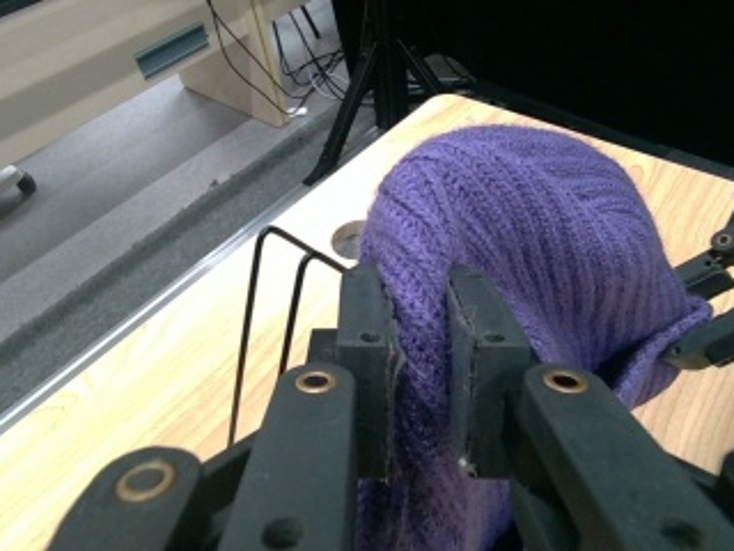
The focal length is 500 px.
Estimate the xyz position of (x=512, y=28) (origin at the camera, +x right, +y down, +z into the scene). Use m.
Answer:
(0.414, -0.703, 1.417)

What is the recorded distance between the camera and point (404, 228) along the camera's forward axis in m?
0.110

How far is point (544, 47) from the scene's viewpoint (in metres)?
1.389

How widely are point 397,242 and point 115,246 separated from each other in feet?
4.693

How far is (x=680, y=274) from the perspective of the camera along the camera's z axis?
217 millimetres

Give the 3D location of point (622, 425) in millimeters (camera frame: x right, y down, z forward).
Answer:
(31, 18, 61)

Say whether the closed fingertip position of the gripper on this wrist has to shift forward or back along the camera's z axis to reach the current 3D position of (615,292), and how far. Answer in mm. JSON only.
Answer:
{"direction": "forward", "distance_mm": 36}

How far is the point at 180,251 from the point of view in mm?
1322

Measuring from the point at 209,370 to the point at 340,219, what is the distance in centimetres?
18.3

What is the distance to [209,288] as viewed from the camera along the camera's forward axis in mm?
433

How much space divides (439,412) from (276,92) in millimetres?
1629

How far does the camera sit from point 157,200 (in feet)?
4.815

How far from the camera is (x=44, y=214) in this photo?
1481mm

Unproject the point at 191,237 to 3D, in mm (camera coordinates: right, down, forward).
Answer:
(-480, -103, 1352)

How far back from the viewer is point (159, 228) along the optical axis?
1387 millimetres

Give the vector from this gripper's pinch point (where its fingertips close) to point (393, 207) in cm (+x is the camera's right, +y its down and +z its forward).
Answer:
(-0.2, -2.4, 0.6)

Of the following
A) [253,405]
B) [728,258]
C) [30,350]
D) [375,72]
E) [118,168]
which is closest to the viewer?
[728,258]

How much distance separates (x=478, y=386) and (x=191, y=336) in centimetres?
36.1

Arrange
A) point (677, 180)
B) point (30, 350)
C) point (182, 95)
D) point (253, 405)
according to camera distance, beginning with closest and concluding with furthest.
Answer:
1. point (253, 405)
2. point (677, 180)
3. point (30, 350)
4. point (182, 95)

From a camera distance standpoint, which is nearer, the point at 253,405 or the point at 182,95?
the point at 253,405

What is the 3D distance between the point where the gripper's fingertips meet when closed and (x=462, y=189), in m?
0.032

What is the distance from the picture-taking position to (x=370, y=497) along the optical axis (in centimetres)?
9.4

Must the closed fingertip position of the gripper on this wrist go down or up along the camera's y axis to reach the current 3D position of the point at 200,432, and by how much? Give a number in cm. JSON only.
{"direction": "down", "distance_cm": 10.2}

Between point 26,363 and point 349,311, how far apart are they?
1.327 meters

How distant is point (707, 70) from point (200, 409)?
4.367 ft

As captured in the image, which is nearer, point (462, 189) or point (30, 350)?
point (462, 189)
